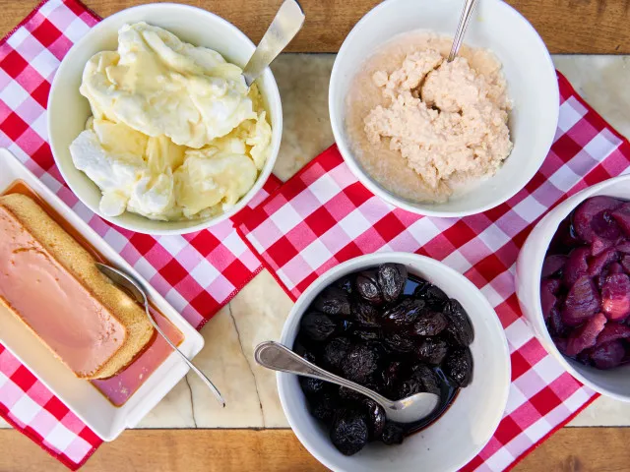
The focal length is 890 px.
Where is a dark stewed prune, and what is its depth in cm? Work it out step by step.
Location: (349, 432)
Endpoints: (348, 454), (349, 409)
Size in the image = √((349 − 348)² + (454 − 409)²) = 45 px
Actual size ≈ 4.0 cm
Distance from the camera = focal length × actual size ÷ size in the image = 890 × 4.0 ÷ 45 = 79.1 cm
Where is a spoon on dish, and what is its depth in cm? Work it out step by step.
Location: (307, 369)
Endpoints: (254, 351), (429, 414)
Size in the image = √((429 − 254)² + (414 − 351)²) = 186 px
Actual size ≈ 16.2 cm
Distance from the camera = focal length × actual size ÷ size in the image = 890 × 16.2 ÷ 186 = 77.5 cm
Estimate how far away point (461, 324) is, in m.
0.798
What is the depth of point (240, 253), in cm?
89.5
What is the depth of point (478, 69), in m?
0.834
